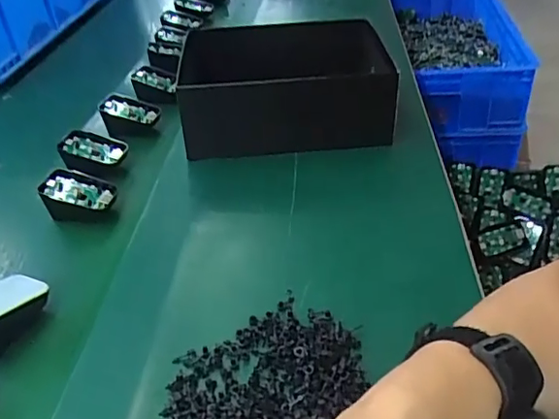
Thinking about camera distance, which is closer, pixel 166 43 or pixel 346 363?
pixel 346 363

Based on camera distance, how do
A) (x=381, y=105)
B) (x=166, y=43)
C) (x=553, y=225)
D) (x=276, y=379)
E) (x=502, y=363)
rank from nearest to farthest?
(x=502, y=363) < (x=276, y=379) < (x=381, y=105) < (x=553, y=225) < (x=166, y=43)

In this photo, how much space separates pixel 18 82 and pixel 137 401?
0.583 m

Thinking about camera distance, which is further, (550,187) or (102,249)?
(550,187)

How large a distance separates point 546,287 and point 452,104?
0.771 meters

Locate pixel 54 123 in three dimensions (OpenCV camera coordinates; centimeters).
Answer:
(-32.8, -12.5, 80.7)

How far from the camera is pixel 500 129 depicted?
1052 millimetres

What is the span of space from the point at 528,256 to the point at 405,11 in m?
0.788

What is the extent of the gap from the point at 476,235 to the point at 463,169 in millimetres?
107

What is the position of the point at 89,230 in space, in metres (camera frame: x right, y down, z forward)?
(-0.181, 0.020, 0.529)

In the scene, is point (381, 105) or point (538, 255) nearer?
point (381, 105)

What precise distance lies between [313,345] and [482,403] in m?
0.136

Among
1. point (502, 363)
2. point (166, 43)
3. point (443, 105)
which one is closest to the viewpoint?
point (502, 363)

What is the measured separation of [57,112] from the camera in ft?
2.637

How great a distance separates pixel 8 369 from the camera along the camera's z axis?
0.407 meters

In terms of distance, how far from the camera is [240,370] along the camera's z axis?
37.9 cm

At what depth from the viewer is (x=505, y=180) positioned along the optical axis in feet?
2.539

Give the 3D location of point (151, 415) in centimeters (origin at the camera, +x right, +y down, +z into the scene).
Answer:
(-8.1, 13.1, 35.1)

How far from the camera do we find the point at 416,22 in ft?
4.448

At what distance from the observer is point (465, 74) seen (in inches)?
39.12

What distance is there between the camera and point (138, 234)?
0.512m

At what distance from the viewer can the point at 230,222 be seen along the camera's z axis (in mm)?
519

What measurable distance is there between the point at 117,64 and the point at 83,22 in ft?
0.243
